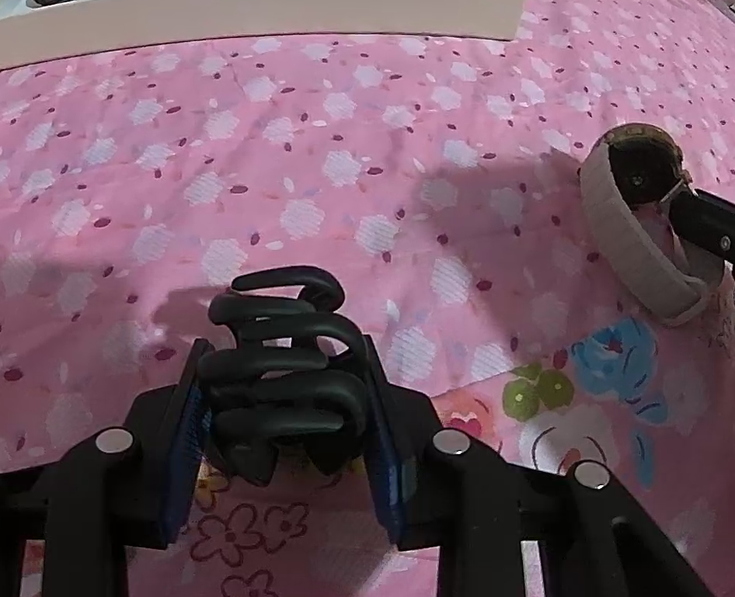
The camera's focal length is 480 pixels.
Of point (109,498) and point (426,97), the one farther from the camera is point (426,97).
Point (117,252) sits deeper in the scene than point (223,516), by 3.3 centimeters.
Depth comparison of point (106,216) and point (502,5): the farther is point (502,5).
